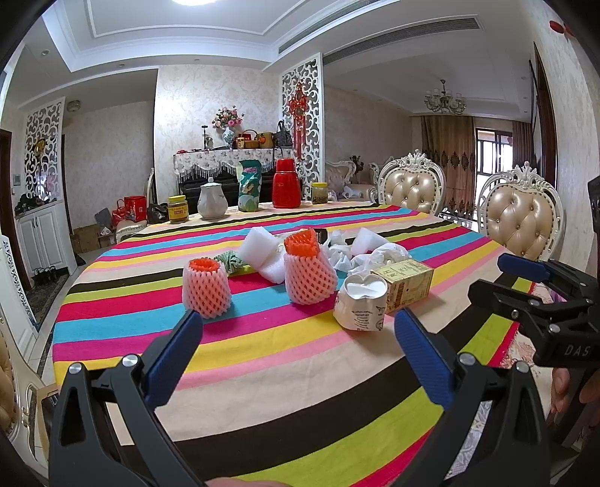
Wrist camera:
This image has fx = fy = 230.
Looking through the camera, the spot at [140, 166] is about 112 inches away.
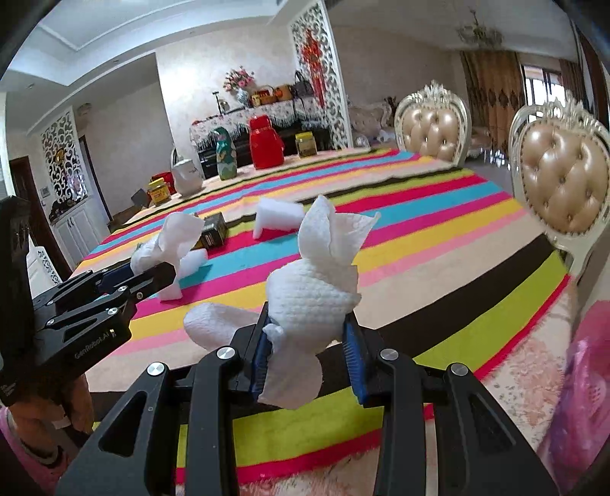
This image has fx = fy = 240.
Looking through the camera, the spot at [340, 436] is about 5 inches away.
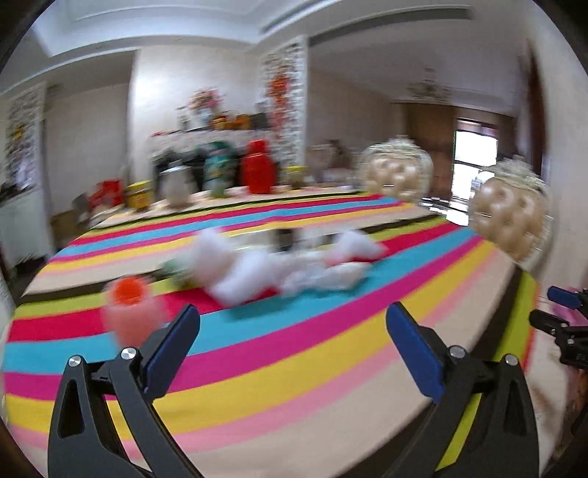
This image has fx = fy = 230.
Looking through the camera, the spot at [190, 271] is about 11 inches away.
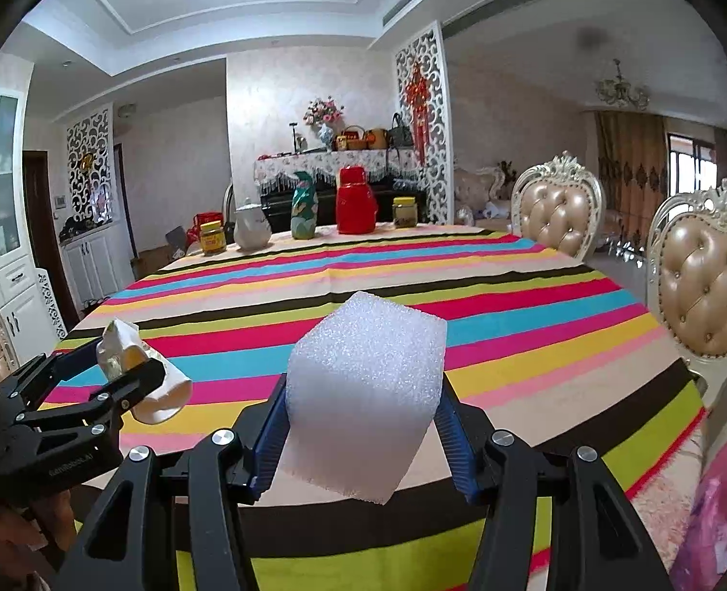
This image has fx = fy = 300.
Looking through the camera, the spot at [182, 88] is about 96 inches away.
